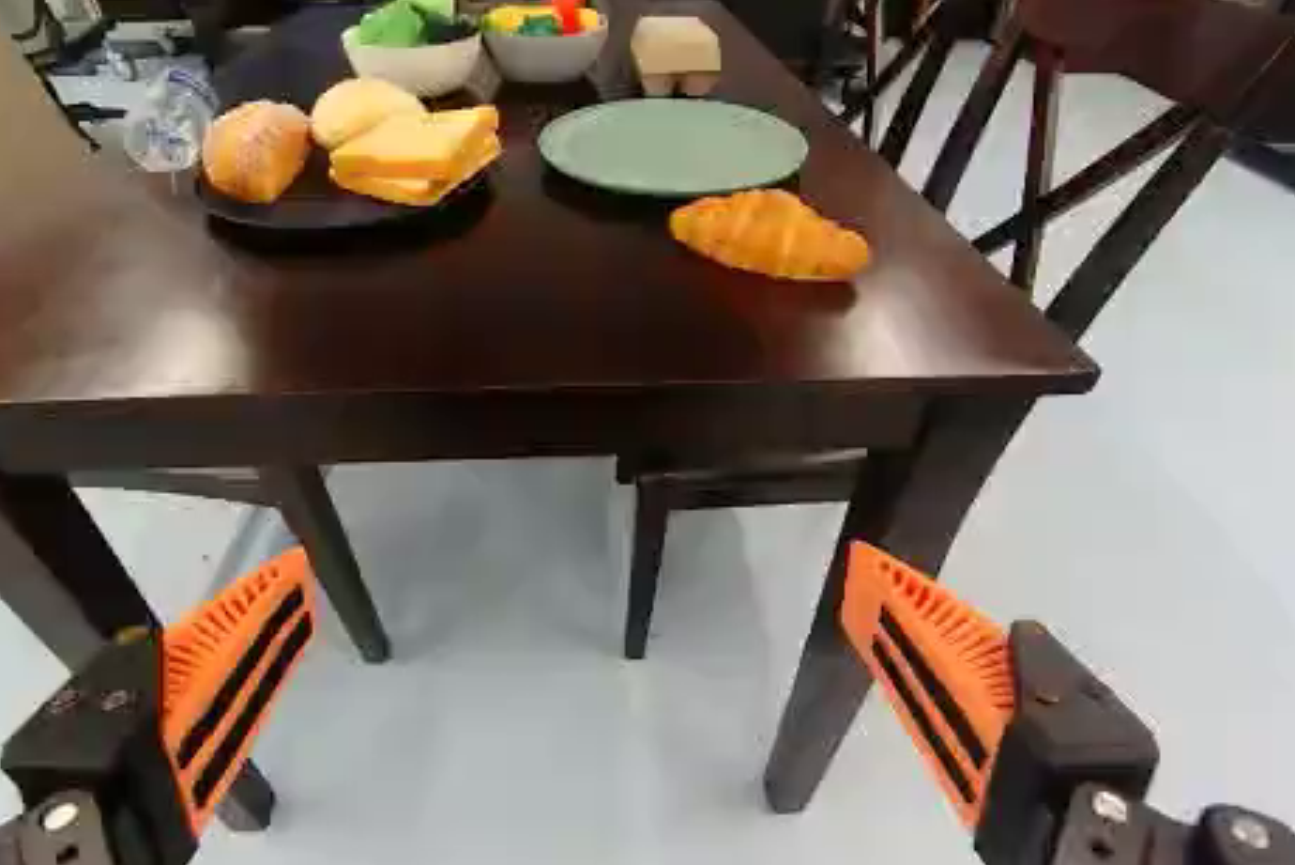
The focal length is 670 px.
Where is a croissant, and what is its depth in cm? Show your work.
Position in the image: (755, 232)
Edges: (678, 211), (867, 254)
Size in the image = sqrt((867 - 678)^2 + (254 - 211)^2) = 194 px
Actual size ≈ 13.5 cm
Depth = focal length * actual size / size in the image = 670 * 13.5 / 194 = 46.6 cm
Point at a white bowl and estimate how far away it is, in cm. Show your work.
Position in the image: (429, 71)
Edges: (349, 61), (473, 67)
Size in the image = sqrt((473 - 349)^2 + (67 - 61)^2) = 124 px
Actual size ≈ 13.9 cm
Depth = focal length * actual size / size in the image = 670 * 13.9 / 124 = 75.1 cm
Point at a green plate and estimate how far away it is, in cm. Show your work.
Position in the image: (654, 147)
Edges: (541, 147), (806, 147)
Size in the image = 806 - 541 = 265 px
Actual size ≈ 25.0 cm
Depth = focal length * actual size / size in the image = 670 * 25.0 / 265 = 63.2 cm
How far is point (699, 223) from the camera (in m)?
0.486
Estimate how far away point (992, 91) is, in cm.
83.5
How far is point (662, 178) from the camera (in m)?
0.600
